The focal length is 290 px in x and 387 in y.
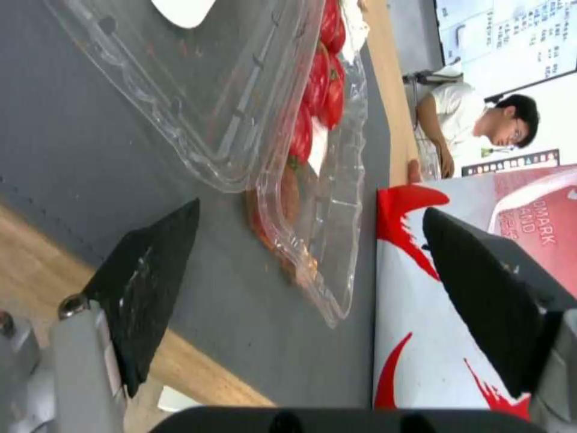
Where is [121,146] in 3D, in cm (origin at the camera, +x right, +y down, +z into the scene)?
(-5.9, -1.9, 10.4)

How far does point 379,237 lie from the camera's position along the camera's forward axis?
35.2 cm

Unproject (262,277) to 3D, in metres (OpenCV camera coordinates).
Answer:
(-0.014, 0.025, 0.164)

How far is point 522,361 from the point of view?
78 mm

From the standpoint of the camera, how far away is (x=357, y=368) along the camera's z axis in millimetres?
268

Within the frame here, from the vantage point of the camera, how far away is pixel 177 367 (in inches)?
4.64

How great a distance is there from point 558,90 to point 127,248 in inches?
137.30

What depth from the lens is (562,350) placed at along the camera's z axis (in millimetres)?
68

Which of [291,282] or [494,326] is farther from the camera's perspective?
[291,282]

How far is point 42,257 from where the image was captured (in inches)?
3.24

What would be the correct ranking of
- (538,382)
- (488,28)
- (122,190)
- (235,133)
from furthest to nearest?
(488,28) → (235,133) → (122,190) → (538,382)

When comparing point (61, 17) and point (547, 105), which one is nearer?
point (61, 17)

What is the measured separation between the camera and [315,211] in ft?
0.731

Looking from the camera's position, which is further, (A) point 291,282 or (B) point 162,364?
(A) point 291,282

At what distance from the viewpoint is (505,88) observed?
2.753 metres

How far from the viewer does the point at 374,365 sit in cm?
30.5

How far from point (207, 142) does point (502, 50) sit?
334.1 cm

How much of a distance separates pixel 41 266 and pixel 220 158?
0.263 feet

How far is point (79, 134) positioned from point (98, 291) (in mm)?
44

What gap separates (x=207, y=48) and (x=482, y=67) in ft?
11.094

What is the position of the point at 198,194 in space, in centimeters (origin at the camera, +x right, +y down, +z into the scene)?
(-4.0, -0.8, 13.1)

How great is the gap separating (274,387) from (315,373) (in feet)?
0.159

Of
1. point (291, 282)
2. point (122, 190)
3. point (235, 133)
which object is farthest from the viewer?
point (291, 282)
